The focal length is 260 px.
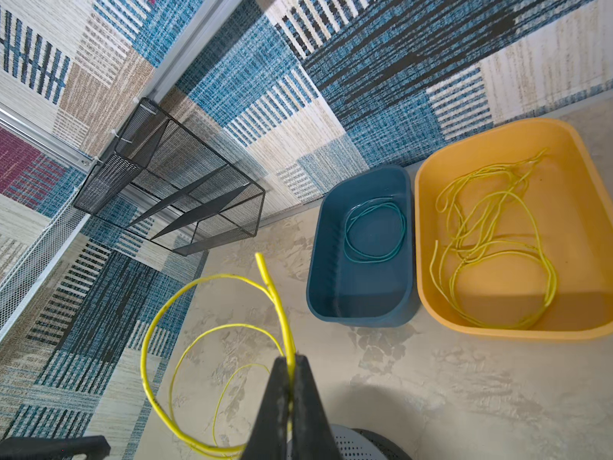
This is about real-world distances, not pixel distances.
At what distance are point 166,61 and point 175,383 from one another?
0.659 meters

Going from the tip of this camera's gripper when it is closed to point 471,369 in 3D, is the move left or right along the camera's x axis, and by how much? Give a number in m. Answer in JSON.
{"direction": "right", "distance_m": 0.190}

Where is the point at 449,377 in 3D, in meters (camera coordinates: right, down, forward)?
(0.164, 0.158, 0.311)

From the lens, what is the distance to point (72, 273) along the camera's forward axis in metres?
0.625

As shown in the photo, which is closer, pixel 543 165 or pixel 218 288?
pixel 543 165

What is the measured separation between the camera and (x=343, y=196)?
507 mm

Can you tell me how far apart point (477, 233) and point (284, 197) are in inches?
17.25

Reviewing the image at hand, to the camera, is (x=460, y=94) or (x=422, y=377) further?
(x=460, y=94)

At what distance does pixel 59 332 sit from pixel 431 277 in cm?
80.8

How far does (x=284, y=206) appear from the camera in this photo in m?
0.707

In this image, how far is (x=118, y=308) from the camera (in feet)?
2.257

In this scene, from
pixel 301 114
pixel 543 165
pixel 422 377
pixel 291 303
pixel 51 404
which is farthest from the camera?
pixel 51 404

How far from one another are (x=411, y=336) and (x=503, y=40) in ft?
1.259

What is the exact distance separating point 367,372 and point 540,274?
23.2 cm

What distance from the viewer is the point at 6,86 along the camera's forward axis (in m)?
0.508

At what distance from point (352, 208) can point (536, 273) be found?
284mm

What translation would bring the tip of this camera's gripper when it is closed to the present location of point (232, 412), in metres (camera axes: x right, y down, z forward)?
(-0.131, 0.267, 0.381)

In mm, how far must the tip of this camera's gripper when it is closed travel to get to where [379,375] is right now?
310

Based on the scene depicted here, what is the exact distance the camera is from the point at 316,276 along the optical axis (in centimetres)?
43.5

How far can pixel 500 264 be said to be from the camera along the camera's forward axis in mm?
332

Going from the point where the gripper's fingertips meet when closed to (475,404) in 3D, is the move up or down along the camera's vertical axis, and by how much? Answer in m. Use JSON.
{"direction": "down", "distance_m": 0.123}

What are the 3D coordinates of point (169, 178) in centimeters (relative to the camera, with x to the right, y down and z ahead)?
(-38.2, -13.4, 69.3)

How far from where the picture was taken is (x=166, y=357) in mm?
758

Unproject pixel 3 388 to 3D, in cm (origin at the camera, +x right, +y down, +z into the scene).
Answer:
(-63.5, 31.1, 50.2)

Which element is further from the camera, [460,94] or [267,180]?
[267,180]

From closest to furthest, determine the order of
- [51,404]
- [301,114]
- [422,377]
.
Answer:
[422,377]
[301,114]
[51,404]

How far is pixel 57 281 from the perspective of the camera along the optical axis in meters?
0.599
